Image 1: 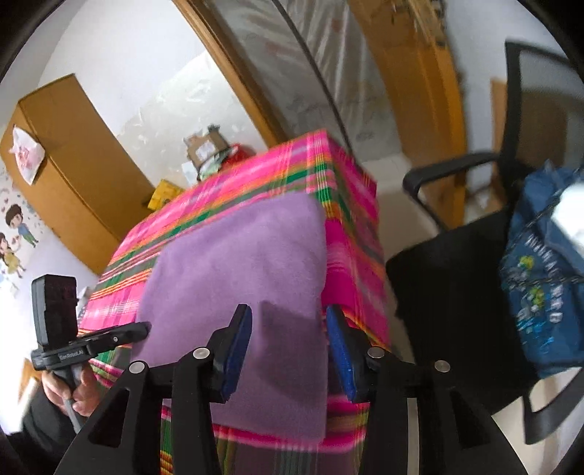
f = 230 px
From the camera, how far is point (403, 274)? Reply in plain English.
It's roughly 46.6cm from the lens.
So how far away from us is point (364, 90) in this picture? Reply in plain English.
The camera is 116.5cm from point (364, 90).
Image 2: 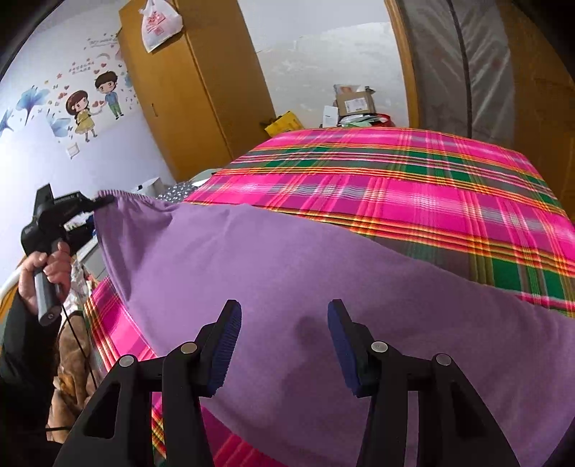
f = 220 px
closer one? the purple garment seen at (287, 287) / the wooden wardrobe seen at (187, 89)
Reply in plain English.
The purple garment is nearer.
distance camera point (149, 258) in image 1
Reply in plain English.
Somewhere near 40.5cm.
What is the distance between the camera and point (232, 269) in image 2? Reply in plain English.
About 22.6cm from the camera.
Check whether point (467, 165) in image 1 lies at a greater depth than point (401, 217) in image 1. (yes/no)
No.
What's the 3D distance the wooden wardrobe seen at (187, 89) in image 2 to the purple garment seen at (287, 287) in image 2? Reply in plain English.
Around 131.7cm, point to point.
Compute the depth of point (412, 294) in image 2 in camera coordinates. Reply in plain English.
The depth is 14.6cm.
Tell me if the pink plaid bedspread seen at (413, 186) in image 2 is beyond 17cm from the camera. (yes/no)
Yes.
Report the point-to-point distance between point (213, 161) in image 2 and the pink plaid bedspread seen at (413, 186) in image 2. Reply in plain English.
Straight line: 128.2cm.
